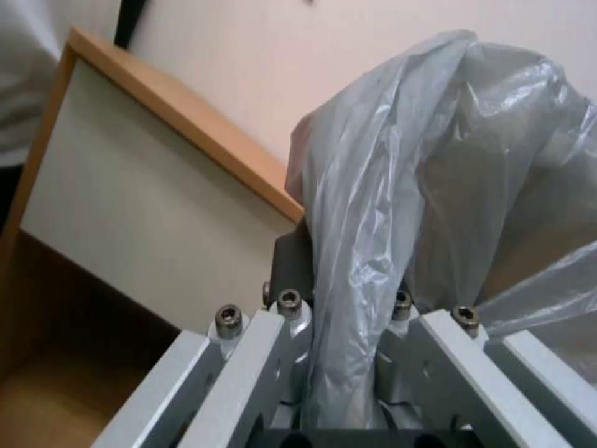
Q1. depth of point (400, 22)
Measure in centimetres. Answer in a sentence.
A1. Looking through the camera, point (400, 22) is about 62.4 centimetres away.

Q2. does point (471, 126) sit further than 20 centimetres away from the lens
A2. No

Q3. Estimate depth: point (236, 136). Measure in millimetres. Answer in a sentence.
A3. Measured from the camera, point (236, 136) is 473 millimetres away.

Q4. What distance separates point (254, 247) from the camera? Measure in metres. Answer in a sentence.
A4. From the viewpoint of this photo, point (254, 247) is 0.322 metres away.

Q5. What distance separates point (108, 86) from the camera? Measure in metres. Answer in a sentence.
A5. From the viewpoint of this photo, point (108, 86) is 0.281 metres away.

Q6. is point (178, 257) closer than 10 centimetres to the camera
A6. No

